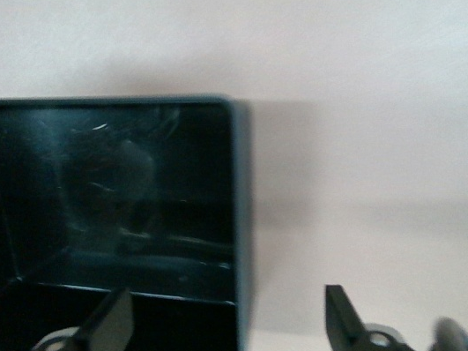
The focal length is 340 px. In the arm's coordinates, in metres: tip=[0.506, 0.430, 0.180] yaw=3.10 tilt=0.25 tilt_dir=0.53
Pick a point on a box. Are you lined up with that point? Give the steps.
Box: at (96, 195)
Going straight down, the gripper lands at: (276, 182)
Offset right in the image ≈ -0.191 m
Offset up in the image ≈ -0.019 m
Image right, in the arm's axes = (cos(yaw), sin(yaw)) = (cos(3.10), sin(3.10)) = (-0.999, 0.042)
Image up, in the arm's axes = (-sin(yaw), cos(yaw)) = (-0.042, -0.999)
Move = offset right × image right + offset up × image up = -0.191 × (-0.999, 0.042) + (-0.019) × (-0.042, -0.999) = (0.192, 0.011) m
Target = tip + move = (0.506, 0.430) + (0.192, 0.011) = (0.698, 0.441) m
Distance to move = √(0.192² + 0.011²) = 0.192 m
Lined up (within 0.02 m)? 0.192 ≥ 0.02, so no
